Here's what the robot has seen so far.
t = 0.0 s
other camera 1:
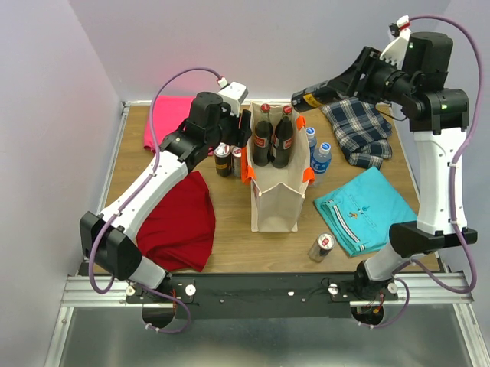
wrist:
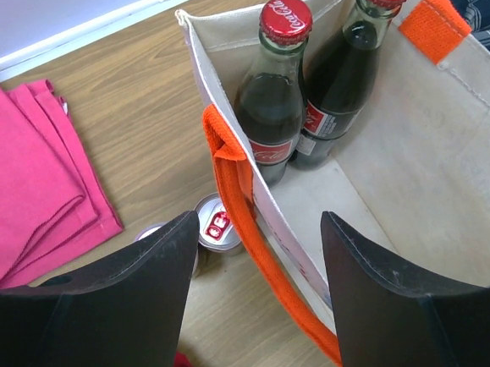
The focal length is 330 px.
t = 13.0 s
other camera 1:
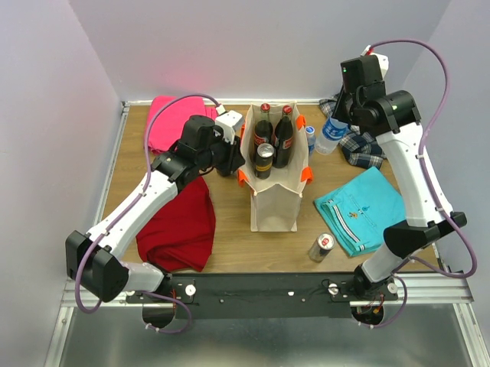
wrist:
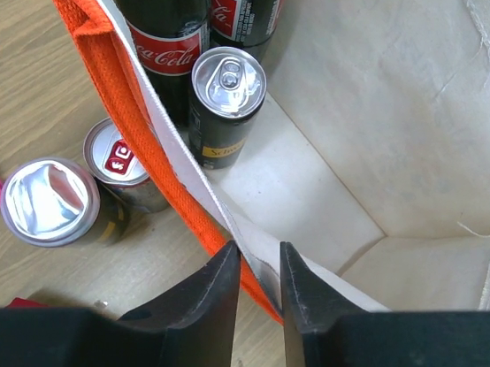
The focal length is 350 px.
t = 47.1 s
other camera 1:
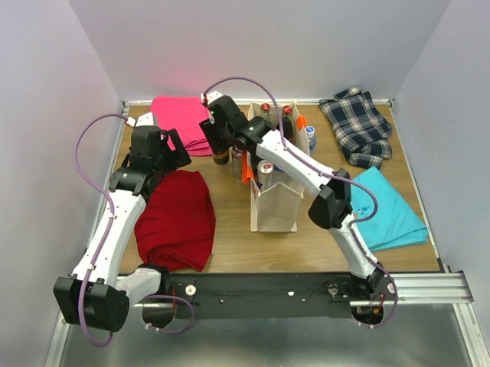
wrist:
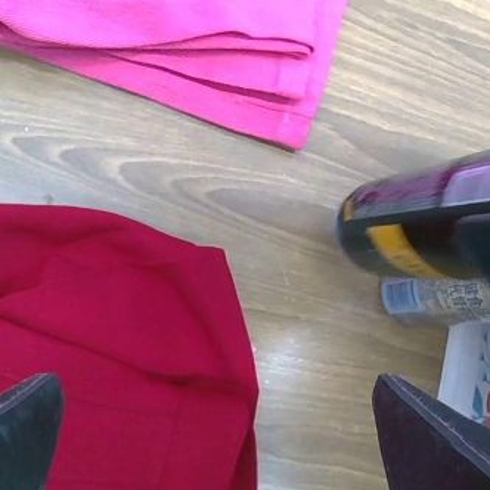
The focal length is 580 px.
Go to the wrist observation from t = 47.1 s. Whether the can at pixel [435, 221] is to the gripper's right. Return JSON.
{"value": true}

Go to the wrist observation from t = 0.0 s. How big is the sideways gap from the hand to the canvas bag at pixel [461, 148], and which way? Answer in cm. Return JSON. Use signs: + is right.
{"right_cm": 16.1}

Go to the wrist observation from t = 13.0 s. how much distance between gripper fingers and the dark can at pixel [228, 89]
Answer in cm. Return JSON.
{"value_cm": 14.2}

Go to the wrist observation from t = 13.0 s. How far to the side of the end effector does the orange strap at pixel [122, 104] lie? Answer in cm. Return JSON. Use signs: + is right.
{"right_cm": -5.9}

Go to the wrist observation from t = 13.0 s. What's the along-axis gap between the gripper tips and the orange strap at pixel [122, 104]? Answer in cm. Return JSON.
{"value_cm": 4.8}

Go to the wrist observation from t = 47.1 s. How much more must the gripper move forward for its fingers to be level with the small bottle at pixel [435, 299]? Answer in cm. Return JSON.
{"value_cm": 14.9}

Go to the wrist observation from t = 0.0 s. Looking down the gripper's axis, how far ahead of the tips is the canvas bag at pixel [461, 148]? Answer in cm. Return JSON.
{"value_cm": 11.0}

